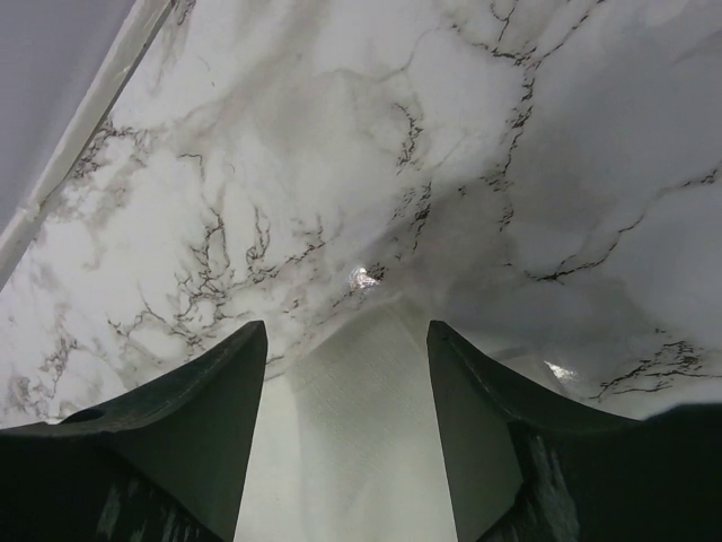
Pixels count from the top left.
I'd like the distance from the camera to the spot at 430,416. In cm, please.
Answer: 17 centimeters
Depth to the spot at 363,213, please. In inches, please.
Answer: 6 inches
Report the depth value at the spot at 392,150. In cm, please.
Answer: 14 centimeters
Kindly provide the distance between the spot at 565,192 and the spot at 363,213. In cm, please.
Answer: 7 centimeters
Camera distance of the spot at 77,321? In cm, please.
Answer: 31 centimeters
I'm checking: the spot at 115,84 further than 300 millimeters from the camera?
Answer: no
